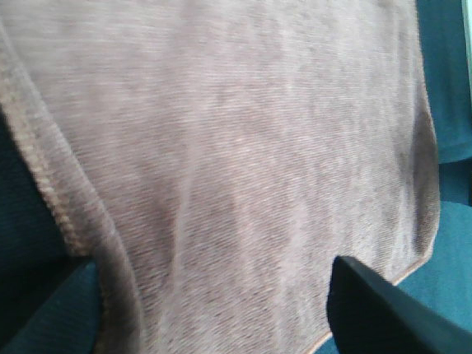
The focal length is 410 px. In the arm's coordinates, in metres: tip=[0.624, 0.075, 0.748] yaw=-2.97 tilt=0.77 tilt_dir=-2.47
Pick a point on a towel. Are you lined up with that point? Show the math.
Towel: pixel (222, 148)
Spot straight below the gripper: (158, 267)
Gap right in the picture ≈ 0.035 m
Gap up in the picture ≈ 0.044 m
Picture right, in the arm's axes = (cos(yaw), sin(yaw)) = (cos(-2.97), sin(-2.97)) = (-0.985, -0.171)
Picture up, in the arm's axes = (-sin(yaw), cos(yaw)) = (0.171, -0.985)
Move = gap right * picture right + gap up * picture up = 0.035 * (-0.985, -0.171) + 0.044 * (0.171, -0.985) = (-0.027, -0.049) m
Target = tip + move = (0.624, 0.075) + (-0.027, -0.049) = (0.597, 0.026) m
Length of the move = sqrt((-0.027)^2 + (-0.049)^2) = 0.056 m
Lined up (within 0.02 m)? 0.056 >= 0.02, so no
